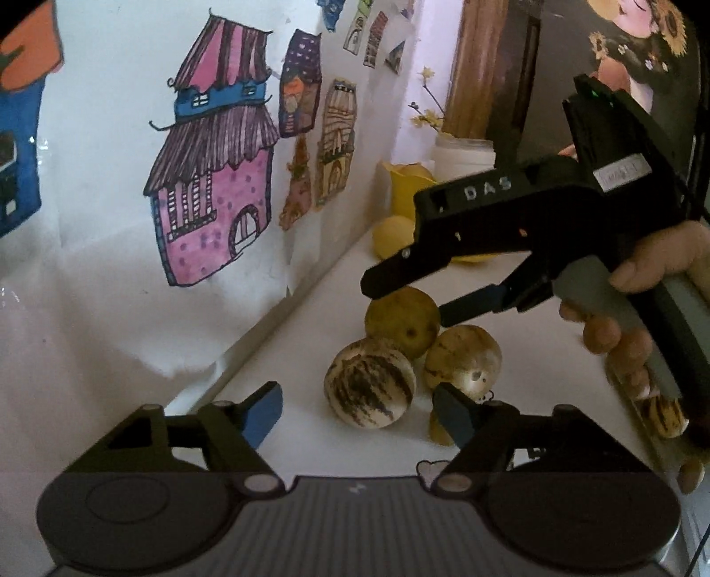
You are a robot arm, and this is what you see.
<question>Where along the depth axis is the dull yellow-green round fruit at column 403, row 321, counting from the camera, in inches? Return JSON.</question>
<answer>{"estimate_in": 7.9}</answer>
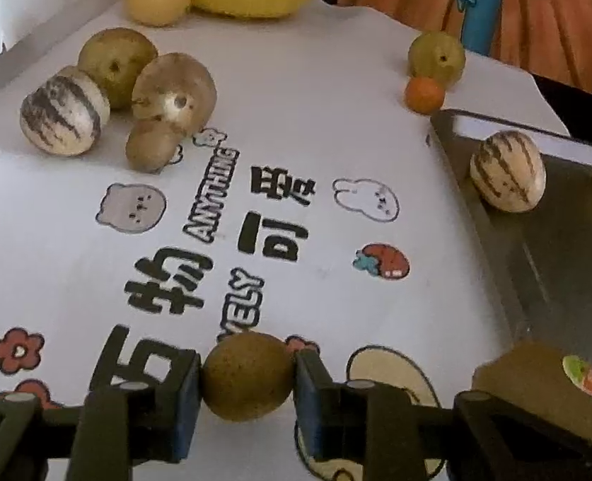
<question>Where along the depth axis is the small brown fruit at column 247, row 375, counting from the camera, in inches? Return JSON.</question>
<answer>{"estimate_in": 5.6}</answer>
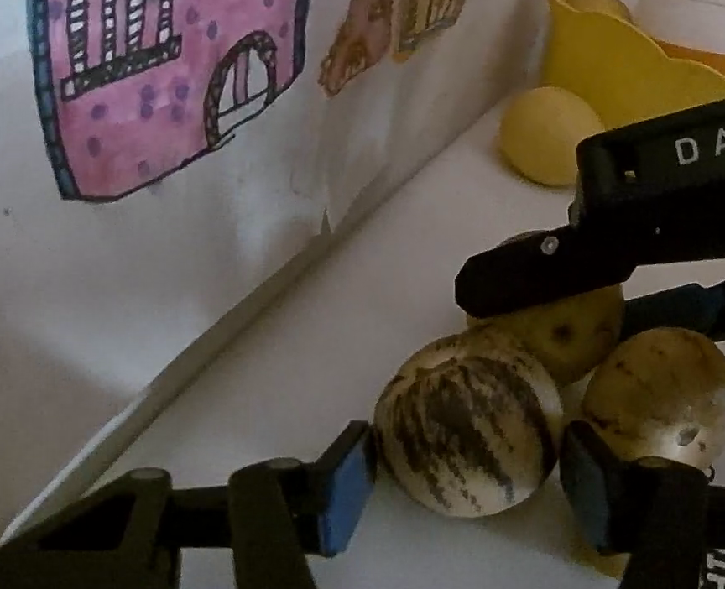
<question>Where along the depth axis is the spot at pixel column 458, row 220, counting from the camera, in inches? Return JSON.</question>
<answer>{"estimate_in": 11.3}</answer>
